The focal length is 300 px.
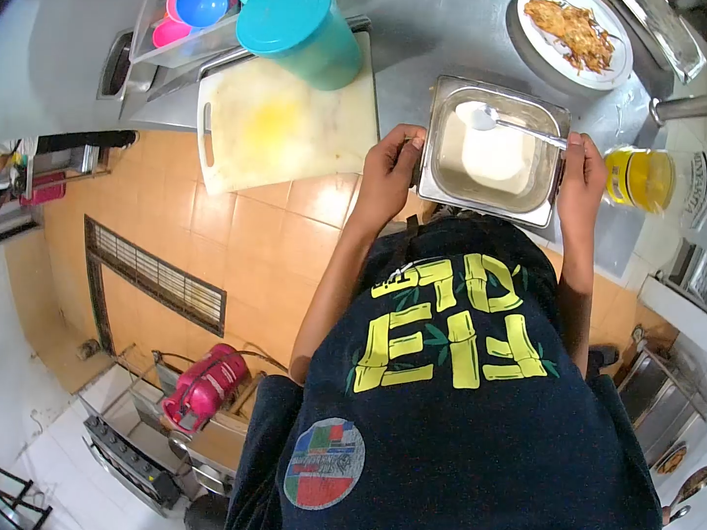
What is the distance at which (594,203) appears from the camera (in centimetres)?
25.3

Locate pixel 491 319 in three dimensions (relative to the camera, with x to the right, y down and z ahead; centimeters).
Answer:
(12.7, 5.0, 25.4)

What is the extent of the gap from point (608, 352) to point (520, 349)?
1.561 metres

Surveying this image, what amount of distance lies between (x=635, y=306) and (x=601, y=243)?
1.318 m

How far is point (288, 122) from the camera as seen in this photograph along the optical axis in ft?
1.471

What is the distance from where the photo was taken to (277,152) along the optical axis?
0.466 meters

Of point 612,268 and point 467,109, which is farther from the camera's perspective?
point 612,268

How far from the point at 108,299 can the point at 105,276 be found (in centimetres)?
19.8

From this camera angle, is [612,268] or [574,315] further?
[612,268]

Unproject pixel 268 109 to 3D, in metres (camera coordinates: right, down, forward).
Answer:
(-0.148, -0.263, 0.448)

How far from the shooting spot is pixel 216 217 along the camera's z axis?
1.498 m

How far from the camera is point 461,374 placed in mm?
206

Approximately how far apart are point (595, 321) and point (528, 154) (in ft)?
4.637

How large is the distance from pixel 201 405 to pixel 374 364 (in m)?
1.515

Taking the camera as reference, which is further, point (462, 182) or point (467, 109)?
point (462, 182)

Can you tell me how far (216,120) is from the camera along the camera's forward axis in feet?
1.552

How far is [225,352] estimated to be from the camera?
1612 millimetres

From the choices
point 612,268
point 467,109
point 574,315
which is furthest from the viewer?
point 612,268

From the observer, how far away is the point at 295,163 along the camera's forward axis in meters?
0.465

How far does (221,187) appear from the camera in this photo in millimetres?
506

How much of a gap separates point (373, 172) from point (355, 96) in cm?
17.1

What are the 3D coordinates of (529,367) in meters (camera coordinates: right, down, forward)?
(0.142, 0.083, 0.204)

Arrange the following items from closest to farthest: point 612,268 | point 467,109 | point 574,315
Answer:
1. point 574,315
2. point 467,109
3. point 612,268
